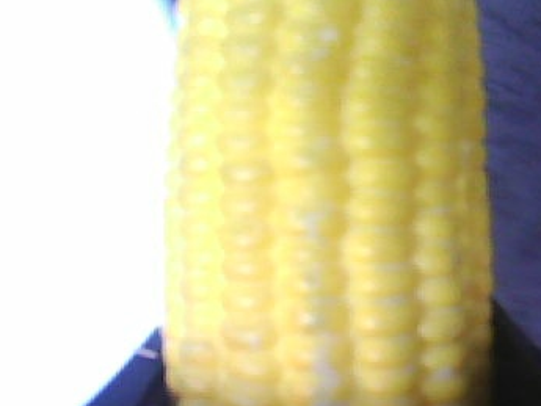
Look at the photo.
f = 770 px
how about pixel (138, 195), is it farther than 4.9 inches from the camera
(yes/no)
yes
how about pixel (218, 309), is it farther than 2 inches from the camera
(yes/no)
yes
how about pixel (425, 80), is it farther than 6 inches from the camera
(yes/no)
no
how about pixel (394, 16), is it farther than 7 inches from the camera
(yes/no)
no
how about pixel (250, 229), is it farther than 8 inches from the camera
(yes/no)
no
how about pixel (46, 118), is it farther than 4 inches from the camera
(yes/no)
yes
